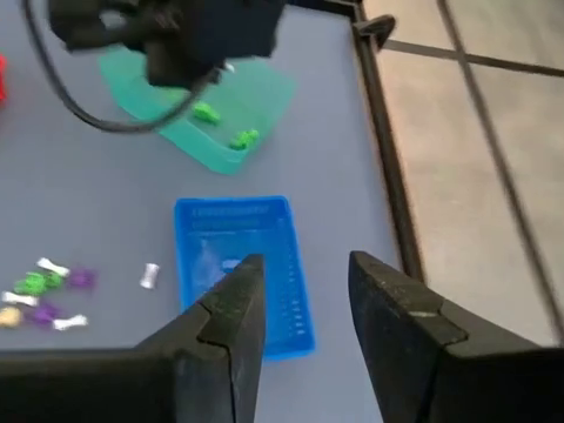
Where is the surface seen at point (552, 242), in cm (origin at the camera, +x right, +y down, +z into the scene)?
(118.5, 13.6, 170.3)

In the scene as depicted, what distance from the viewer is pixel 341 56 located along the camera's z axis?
578mm

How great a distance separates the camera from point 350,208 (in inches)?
18.70

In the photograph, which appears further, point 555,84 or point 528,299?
point 555,84

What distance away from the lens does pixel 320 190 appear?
472mm

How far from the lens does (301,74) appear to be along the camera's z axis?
54.0 cm

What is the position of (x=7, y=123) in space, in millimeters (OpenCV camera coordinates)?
(-288, -92, 392)

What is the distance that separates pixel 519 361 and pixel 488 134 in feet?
6.905

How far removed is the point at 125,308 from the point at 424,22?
226.7 cm

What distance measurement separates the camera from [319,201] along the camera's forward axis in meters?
0.466

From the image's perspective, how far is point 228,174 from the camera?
0.443 m

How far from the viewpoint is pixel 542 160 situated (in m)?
1.908

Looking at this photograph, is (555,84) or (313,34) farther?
(555,84)

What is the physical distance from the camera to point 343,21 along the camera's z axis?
612 millimetres

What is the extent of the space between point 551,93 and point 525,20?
58.2cm

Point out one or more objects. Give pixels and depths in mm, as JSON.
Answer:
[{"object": "blue tray", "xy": [276, 279], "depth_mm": 401}]

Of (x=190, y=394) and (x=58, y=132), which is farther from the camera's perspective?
(x=58, y=132)

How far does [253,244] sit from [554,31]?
2.921 m
